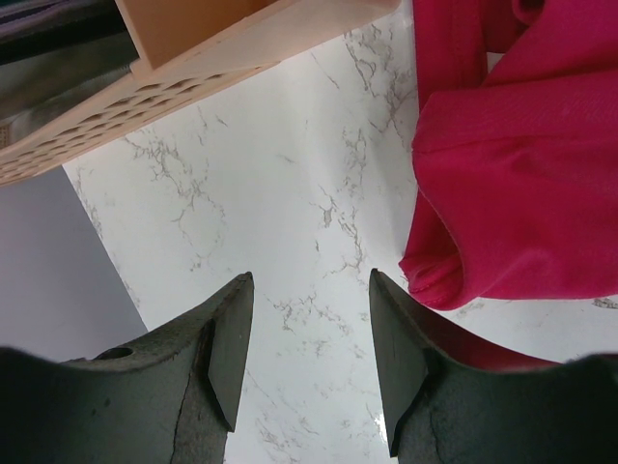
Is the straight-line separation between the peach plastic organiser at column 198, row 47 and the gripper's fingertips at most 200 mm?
Yes.
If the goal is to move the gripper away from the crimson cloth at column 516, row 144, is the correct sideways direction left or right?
Left.
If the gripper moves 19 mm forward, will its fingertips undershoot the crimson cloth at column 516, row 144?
Yes.
